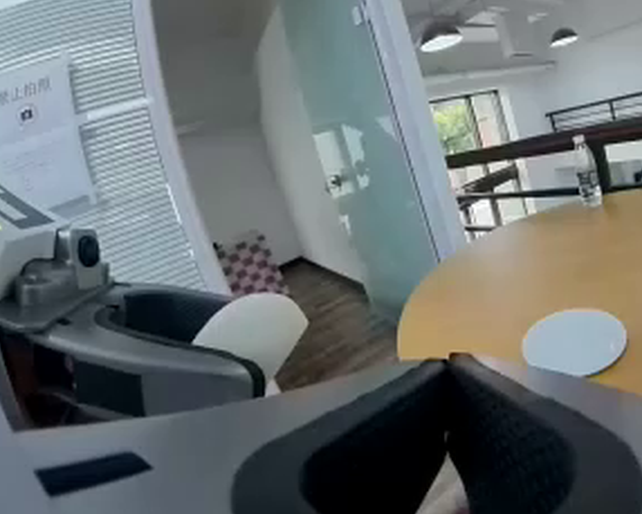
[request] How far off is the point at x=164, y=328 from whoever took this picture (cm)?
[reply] 22.6 centimeters
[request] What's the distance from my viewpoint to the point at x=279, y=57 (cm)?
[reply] 290.8 centimeters
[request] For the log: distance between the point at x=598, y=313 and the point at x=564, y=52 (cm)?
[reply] 745.2 centimeters
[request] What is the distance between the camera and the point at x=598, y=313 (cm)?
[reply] 41.0 centimeters
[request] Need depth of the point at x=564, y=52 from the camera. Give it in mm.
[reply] 4762 millimeters
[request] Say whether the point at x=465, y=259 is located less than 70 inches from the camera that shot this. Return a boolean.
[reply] True
